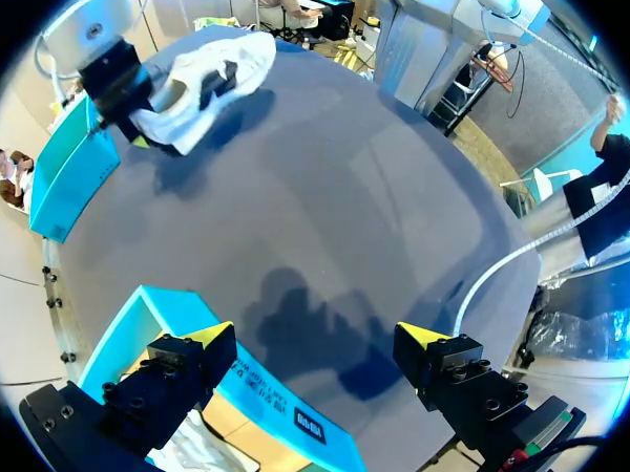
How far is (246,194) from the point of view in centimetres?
37.0

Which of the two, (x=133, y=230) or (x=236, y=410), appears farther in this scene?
(x=133, y=230)

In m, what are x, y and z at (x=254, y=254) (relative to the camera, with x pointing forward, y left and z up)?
(0.343, 0.096, -0.029)

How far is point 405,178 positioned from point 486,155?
6.257 ft

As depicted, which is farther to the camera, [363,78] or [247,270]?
[363,78]

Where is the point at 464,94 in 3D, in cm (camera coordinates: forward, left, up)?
(124.0, -122.8, 118.0)

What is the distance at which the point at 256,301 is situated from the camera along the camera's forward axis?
1.058 feet

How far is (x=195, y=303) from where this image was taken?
0.925 ft

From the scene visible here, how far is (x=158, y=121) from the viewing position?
9.08 inches

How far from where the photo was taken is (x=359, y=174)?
1.309ft

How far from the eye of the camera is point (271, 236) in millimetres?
354

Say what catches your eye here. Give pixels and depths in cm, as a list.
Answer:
- white shoe (208, 68): 23.6 cm
- box wall (267, 401): 20.5 cm

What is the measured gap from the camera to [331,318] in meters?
0.32

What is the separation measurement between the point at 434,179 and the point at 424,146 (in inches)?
3.61

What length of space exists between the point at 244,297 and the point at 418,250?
306mm

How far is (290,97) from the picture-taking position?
449mm

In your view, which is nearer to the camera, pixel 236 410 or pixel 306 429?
pixel 306 429

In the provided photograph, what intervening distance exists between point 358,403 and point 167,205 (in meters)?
0.49
